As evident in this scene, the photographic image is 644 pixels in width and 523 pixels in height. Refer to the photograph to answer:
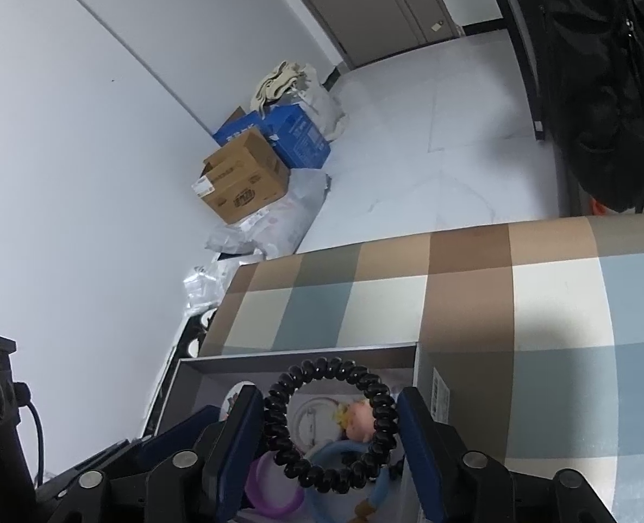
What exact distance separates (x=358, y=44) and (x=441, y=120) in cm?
135.4

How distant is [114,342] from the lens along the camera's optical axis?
2.817ft

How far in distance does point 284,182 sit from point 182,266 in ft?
1.49

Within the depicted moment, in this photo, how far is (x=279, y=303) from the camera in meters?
0.30

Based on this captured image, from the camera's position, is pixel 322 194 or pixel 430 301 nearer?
pixel 430 301

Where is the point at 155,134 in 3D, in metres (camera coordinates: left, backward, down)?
(0.590, -1.037, -0.473)

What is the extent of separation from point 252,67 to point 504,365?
1.77 m

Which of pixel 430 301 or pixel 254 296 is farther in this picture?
pixel 254 296

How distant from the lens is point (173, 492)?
0.06 meters

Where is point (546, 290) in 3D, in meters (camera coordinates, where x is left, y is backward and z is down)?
(-0.139, -0.174, 0.014)

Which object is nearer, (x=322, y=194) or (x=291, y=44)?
(x=322, y=194)

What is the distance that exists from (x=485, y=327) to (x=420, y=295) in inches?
2.17

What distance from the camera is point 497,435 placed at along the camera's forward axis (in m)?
0.14

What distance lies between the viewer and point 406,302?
232mm

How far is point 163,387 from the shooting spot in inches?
36.78

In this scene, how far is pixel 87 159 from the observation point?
0.83m

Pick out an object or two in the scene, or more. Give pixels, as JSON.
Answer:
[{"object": "purple ring", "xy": [274, 490]}, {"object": "blue ring", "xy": [338, 514]}, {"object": "black coiled hair tie", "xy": [331, 423]}]

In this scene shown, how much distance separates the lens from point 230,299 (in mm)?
352
